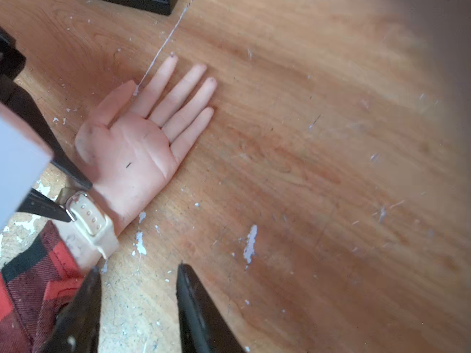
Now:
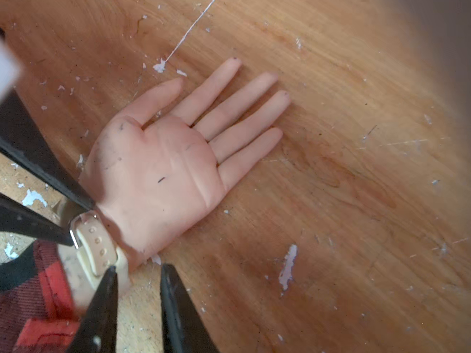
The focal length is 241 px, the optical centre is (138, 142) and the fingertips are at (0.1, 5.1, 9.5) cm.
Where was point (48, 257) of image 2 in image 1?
[53, 240]
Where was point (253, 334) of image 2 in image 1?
[225, 302]
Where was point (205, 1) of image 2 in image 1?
[168, 28]
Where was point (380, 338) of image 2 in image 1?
[330, 293]
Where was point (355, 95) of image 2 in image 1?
[300, 91]
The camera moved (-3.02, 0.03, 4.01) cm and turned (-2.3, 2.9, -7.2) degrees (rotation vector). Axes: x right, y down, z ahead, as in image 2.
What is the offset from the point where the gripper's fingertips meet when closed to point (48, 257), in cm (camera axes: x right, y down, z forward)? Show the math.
In image 1: (53, 240)
Lens distortion: small, but non-square pixels can throw off triangulation
Depth by eye ~ 12.8 cm
Right of the camera ~ -4.8 cm
Down from the camera ~ 5.7 cm
Offset = (right, down, depth) - fingertips = (-4.8, 5.7, 12.8) - (0.1, 5.1, 9.5) = (-4.9, 0.6, 3.3) cm
Would the fingertips close on that exact spot? no
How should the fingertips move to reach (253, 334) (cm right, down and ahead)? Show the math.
In image 1: (225, 302)
Lens distortion: small
Corrected for the turn = (225, 302) rotated by (2.3, -2.9, 7.2) degrees = (190, 295)
Disparity in x = 190 - 253 = -63 px
Pixels from centre = 190 - 138 = 52 px
Depth = (focal length * move right - pixels from centre * move ahead) / disparity = (241 * (-3.02) - 52 * 4.01) / (-63) = (-727.82 - 208.52) / (-63) = -936.34 / (-63) = 14.9 cm
Right of the camera ~ 7.2 cm
Down from the camera ~ 11.1 cm
Offset = (right, down, depth) - fingertips = (7.2, 11.1, 14.9) - (0.1, 5.1, 9.5) = (7.1, 6.0, 5.4) cm
Would the fingertips close on that exact spot? no
